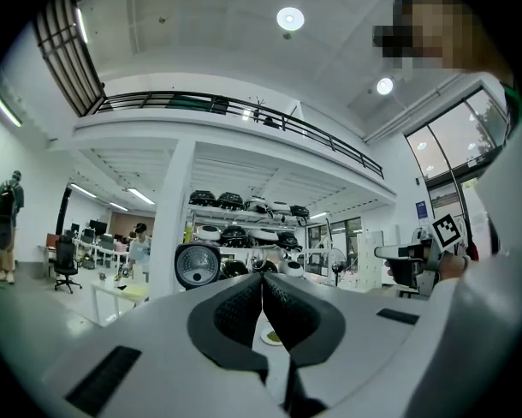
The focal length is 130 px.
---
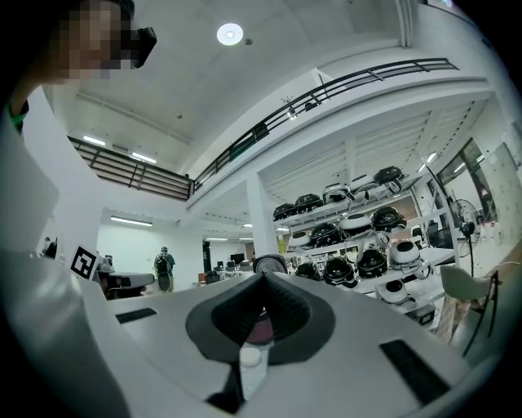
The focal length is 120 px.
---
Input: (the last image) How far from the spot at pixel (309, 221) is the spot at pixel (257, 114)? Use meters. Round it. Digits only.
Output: 3.4
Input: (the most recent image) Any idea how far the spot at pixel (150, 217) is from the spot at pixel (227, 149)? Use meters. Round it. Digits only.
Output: 3.5
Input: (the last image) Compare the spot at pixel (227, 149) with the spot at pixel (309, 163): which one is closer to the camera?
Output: spot at pixel (309, 163)
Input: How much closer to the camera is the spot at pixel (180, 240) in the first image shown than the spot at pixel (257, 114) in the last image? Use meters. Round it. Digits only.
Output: 1.8
